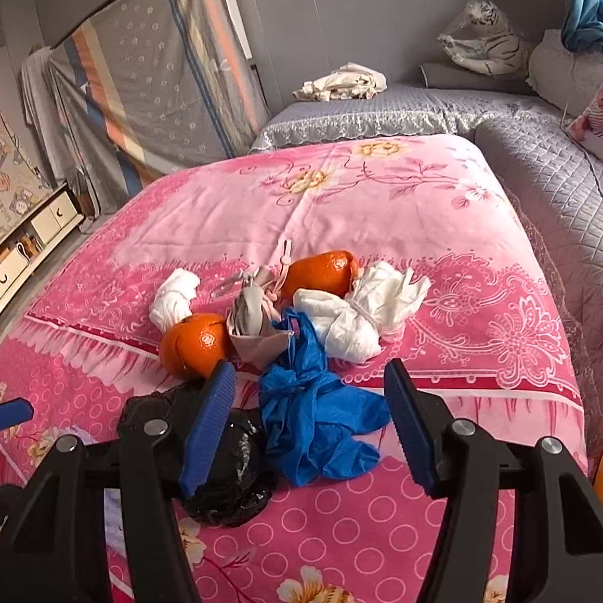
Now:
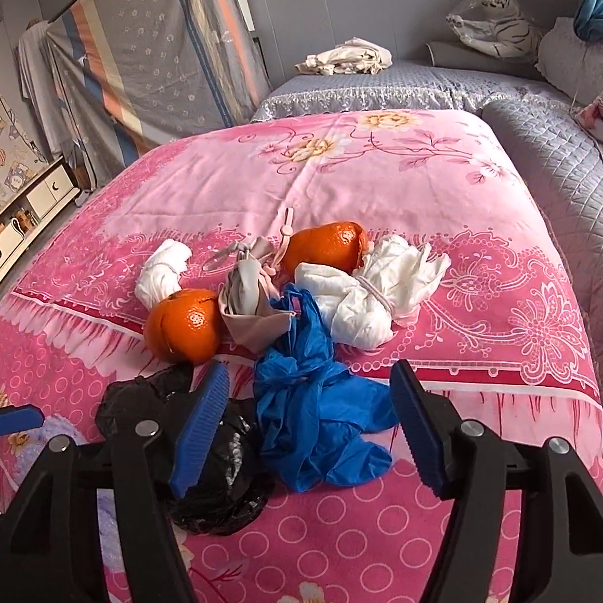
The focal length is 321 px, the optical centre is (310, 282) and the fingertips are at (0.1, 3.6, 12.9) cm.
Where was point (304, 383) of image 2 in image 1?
[302, 391]
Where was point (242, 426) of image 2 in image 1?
[249, 428]
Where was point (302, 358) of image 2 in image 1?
[300, 371]
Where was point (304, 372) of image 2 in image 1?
[302, 382]
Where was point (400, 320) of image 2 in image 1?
[387, 336]
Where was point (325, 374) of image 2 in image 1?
[318, 382]
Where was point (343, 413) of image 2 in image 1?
[336, 416]
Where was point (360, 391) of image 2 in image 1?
[351, 398]
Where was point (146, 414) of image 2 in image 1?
[155, 415]
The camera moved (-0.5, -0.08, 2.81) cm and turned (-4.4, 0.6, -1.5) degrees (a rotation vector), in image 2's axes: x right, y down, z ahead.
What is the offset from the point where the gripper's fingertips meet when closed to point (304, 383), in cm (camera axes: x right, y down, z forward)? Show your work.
In image 1: (302, 391)
Lens distortion: small
Corrected for the turn = (302, 391) rotated by (4.4, -0.6, 1.5) degrees = (296, 364)
Shift in y = 364 − 383 = -19 px
Pixels from centre = 364 − 282 = 82 px
Depth = (focal length × move down − pixels from centre × move ahead) / shift = (321 × (-0.08) − 82 × 2.81) / (-19) = (-25.68 − 230.42) / (-19) = -256.1 / (-19) = 13.5 cm
Right of the camera ≈ -0.3 cm
Down from the camera ≈ 4.4 cm
Offset = (right, down, depth) − fingertips = (-0.3, 4.4, 13.5) − (0.1, 3.6, 12.9) = (-0.4, 0.8, 0.6) cm
Would closing now pinch that exact spot? yes
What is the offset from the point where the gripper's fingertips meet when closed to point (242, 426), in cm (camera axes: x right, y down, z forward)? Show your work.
In image 1: (249, 428)
Lens distortion: significant, but it mostly cancels in the depth
Corrected for the turn = (249, 428) rotated by (4.4, -0.6, 1.5) degrees = (244, 398)
Shift in y = 398 − 426 = -28 px
Pixels from centre = 398 − 282 = 116 px
Depth = (focal length × move down − pixels from centre × move ahead) / shift = (321 × (-0.08) − 116 × 2.81) / (-28) = (-25.68 − 325.96) / (-28) = -351.64 / (-28) = 12.6 cm
Right of the camera ≈ -2.9 cm
Down from the camera ≈ 6.2 cm
Offset = (right, down, depth) − fingertips = (-2.9, 6.2, 12.6) − (0.1, 3.6, 12.9) = (-3.0, 2.6, -0.3) cm
Would closing now pinch that exact spot? no
